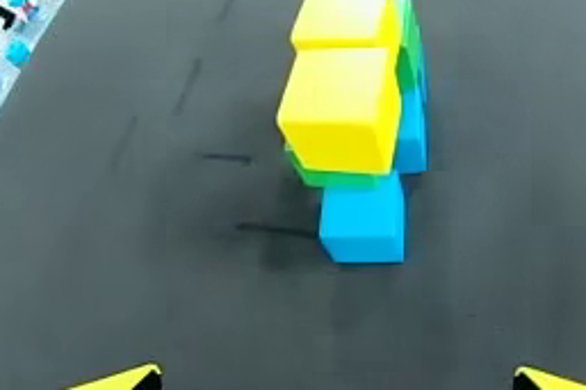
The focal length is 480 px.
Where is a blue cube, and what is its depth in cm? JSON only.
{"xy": [361, 229], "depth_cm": 18.5}
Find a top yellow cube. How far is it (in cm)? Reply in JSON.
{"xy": [345, 12], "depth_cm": 15.6}
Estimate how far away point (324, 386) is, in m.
0.189
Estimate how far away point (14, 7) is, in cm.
114.1
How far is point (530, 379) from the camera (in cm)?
9.3
